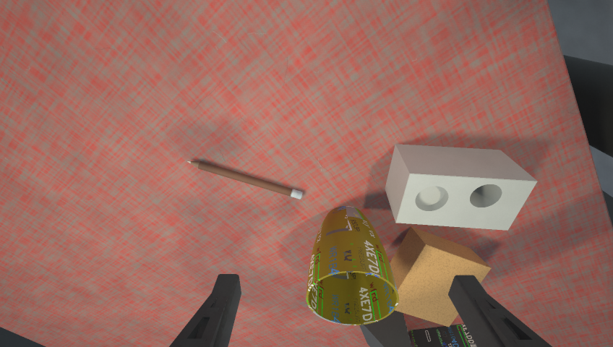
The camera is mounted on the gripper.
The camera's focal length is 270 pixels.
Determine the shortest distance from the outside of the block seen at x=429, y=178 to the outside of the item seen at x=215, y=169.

9 centimeters.

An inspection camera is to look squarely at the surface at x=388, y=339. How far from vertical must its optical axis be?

90 degrees.

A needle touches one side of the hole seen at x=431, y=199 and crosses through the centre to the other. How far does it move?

3 centimeters.

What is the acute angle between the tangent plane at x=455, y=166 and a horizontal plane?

90 degrees.

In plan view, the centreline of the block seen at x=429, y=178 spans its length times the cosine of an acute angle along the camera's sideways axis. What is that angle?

2 degrees.

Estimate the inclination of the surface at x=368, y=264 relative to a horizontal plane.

89 degrees.

